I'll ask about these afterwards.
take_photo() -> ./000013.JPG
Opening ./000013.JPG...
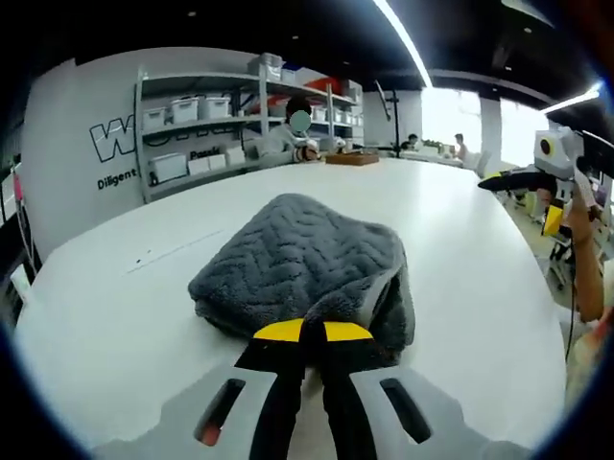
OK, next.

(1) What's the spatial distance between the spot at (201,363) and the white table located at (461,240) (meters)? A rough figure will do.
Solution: 0.40 metres
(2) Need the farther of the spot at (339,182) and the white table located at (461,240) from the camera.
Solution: The spot at (339,182)
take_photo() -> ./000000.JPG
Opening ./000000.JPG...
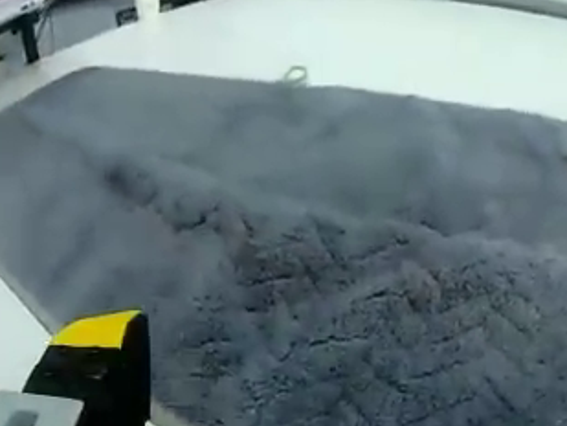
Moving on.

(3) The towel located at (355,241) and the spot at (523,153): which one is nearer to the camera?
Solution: The towel located at (355,241)
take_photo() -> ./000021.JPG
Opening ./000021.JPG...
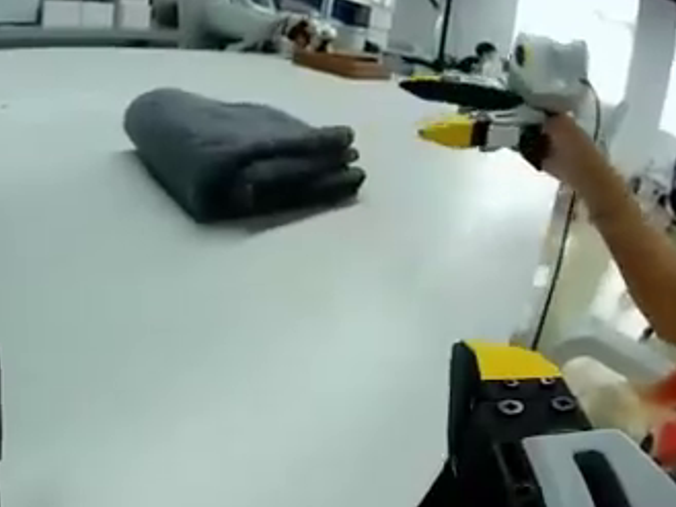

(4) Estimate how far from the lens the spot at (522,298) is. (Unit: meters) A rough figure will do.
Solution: 0.34 metres
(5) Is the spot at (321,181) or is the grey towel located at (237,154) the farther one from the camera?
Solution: The spot at (321,181)
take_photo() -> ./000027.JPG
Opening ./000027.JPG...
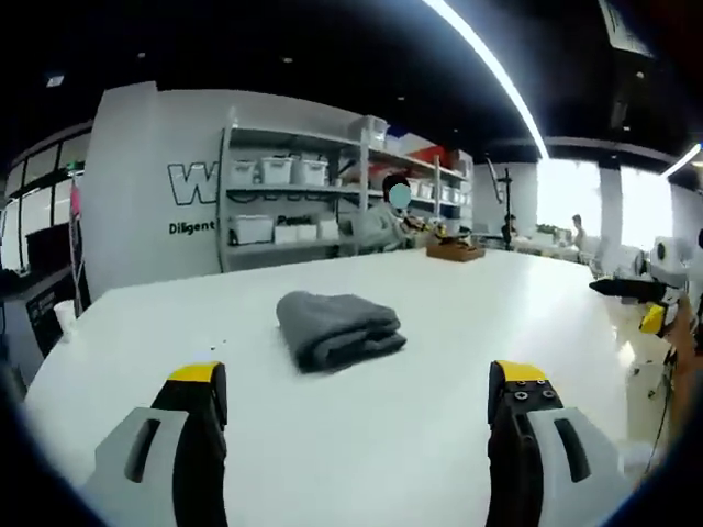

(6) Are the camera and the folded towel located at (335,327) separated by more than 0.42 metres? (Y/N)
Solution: N
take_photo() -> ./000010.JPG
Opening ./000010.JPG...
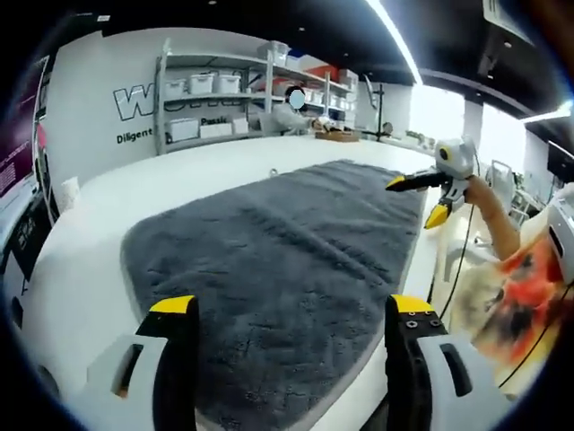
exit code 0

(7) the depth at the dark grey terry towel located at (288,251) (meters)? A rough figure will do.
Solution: 0.20 metres
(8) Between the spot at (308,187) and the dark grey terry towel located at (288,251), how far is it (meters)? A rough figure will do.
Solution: 0.21 metres
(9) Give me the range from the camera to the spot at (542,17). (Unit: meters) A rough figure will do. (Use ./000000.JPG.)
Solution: 0.77 metres
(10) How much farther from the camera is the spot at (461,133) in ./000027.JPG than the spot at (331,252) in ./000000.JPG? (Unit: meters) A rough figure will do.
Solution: 3.50 metres
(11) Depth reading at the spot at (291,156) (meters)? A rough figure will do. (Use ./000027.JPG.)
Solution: 2.57 metres
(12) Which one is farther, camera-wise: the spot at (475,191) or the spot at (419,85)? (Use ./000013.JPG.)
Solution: The spot at (419,85)
